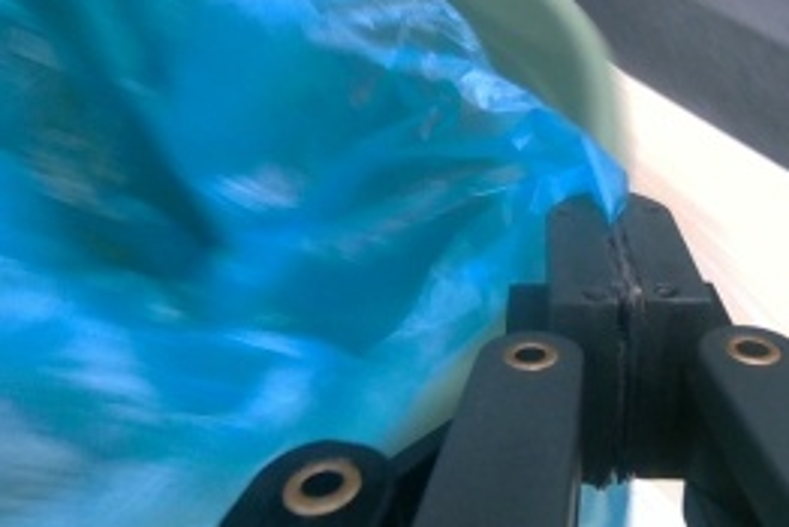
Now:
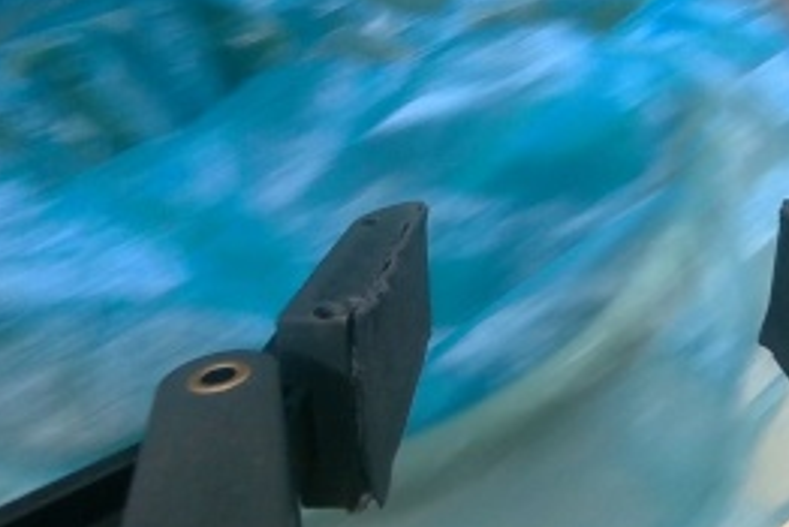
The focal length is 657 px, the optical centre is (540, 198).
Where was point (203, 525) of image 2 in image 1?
on the gripper
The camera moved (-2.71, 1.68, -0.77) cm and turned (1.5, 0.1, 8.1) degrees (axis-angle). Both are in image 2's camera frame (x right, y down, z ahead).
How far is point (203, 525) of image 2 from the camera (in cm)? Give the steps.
Same point in image 1: it moves with the camera, so can't triangulate
Depth ≈ 4.9 cm
